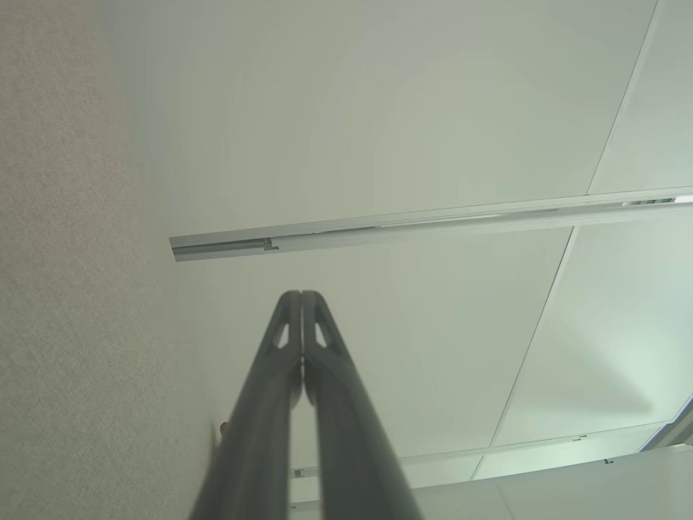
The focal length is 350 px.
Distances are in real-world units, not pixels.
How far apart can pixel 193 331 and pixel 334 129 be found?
1.244ft

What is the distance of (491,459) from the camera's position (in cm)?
92.7

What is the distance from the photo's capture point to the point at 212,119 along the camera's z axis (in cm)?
41.5

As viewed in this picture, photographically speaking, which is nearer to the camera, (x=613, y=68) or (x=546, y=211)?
(x=613, y=68)

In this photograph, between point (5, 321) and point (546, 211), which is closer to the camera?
point (5, 321)

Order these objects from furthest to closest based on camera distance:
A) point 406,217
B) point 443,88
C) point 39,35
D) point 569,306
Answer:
point 569,306 → point 406,217 → point 443,88 → point 39,35

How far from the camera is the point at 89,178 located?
25.4 cm

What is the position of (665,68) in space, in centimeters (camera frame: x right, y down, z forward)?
(41.4, -25.0, 48.5)

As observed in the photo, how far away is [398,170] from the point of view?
0.489 m

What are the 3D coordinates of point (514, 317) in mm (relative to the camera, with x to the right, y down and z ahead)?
(301, 104, 661)

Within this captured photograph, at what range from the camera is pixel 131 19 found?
1.153 ft

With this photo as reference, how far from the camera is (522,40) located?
1.440ft

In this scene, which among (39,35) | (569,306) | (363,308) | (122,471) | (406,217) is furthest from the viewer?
(569,306)

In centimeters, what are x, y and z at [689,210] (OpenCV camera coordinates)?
(55.7, -8.1, 60.9)

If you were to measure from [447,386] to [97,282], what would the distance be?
2.199ft

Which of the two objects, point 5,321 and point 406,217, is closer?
point 5,321

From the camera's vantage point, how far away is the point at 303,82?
41.6cm

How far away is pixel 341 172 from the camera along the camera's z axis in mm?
475

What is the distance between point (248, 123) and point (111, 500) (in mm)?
401

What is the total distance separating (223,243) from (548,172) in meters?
0.474

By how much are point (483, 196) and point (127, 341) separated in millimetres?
485

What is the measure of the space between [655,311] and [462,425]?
0.441 metres

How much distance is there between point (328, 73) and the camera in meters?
0.416
